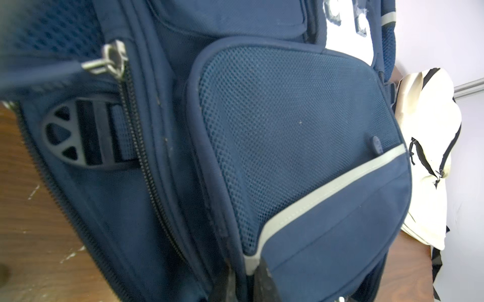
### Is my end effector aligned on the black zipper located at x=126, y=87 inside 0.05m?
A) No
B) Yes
A

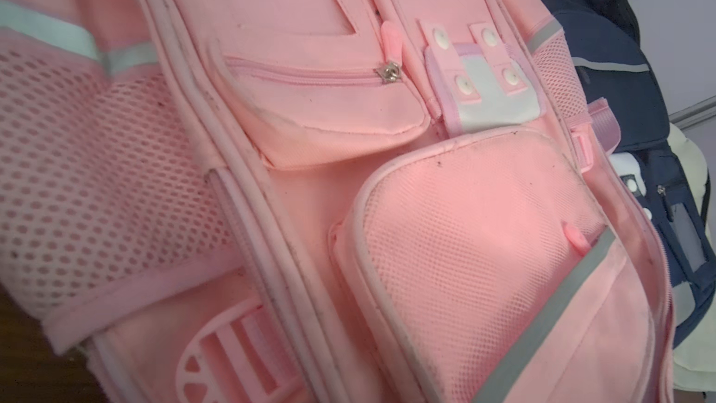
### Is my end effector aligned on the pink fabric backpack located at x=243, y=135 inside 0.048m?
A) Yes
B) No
B

